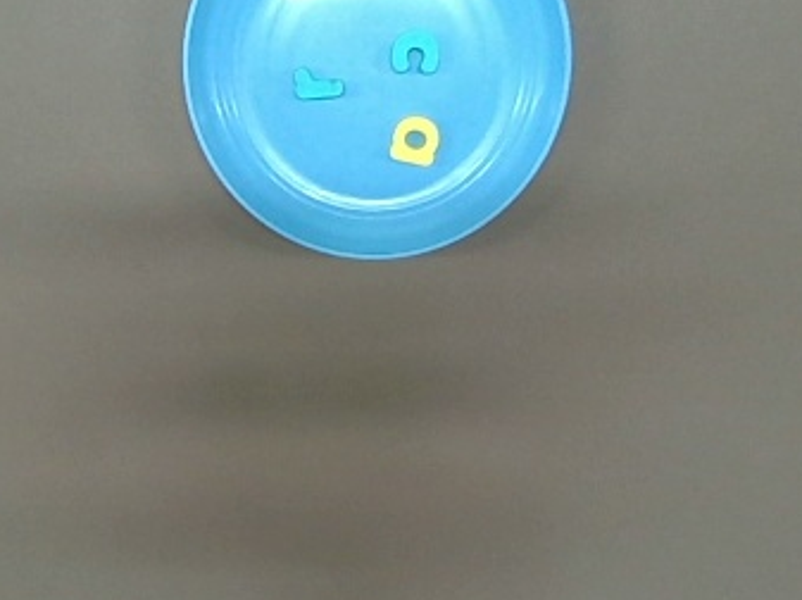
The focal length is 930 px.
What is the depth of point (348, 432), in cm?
56.3
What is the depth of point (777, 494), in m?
0.566
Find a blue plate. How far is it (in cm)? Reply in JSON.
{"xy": [379, 32], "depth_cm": 48.3}
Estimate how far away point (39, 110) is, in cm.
50.8
